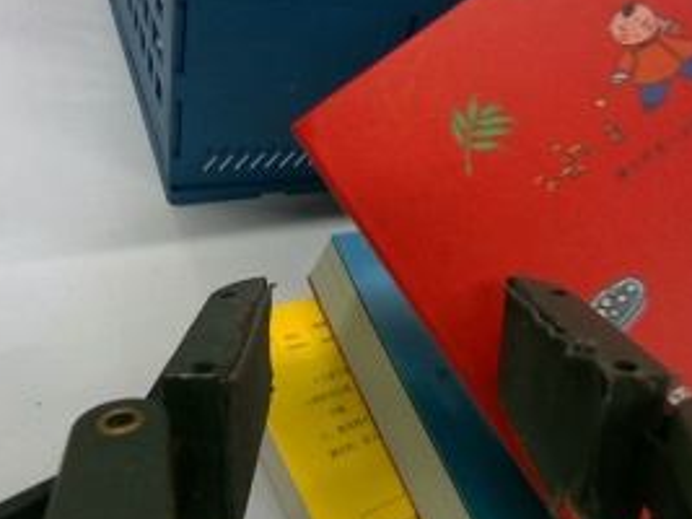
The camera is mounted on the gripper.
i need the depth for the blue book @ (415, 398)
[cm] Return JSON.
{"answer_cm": 15.4}

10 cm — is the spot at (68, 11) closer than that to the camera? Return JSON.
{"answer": false}

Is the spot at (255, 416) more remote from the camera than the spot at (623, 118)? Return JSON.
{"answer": false}

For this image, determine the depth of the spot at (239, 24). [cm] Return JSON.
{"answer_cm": 18.1}

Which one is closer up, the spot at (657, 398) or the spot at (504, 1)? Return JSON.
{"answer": "spot at (657, 398)"}

